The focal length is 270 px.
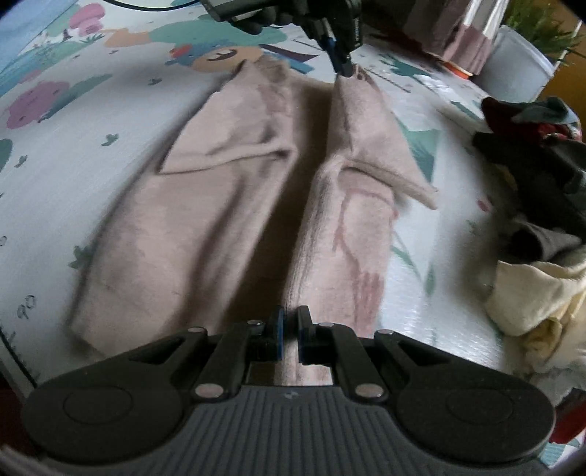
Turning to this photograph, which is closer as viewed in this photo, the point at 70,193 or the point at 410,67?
the point at 70,193

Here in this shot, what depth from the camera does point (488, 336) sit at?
24.6cm

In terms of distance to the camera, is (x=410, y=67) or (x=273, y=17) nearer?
(x=273, y=17)

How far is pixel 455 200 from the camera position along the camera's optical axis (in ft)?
1.125

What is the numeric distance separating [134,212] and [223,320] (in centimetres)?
12.0

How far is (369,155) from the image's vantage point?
0.749 ft

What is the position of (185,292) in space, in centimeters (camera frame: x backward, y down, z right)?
(-19.4, 3.2, -7.9)

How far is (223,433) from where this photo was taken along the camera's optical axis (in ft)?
0.144

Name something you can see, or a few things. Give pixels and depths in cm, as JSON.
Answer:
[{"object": "ridge", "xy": [342, 91], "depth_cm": 27.8}, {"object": "pink sweater", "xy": [227, 205], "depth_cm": 23.3}]

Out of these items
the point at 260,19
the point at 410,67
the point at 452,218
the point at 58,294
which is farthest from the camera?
the point at 410,67

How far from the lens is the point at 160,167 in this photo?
0.773 feet

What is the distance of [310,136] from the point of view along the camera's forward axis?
30.5 centimetres

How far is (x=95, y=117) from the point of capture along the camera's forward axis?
0.914 feet

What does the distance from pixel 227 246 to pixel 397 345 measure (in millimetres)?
160

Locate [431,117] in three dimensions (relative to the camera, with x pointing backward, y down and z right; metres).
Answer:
(-0.463, -0.274, 0.294)

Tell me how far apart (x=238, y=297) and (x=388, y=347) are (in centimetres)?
14.3

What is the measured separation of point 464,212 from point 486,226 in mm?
48

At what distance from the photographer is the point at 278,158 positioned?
269mm
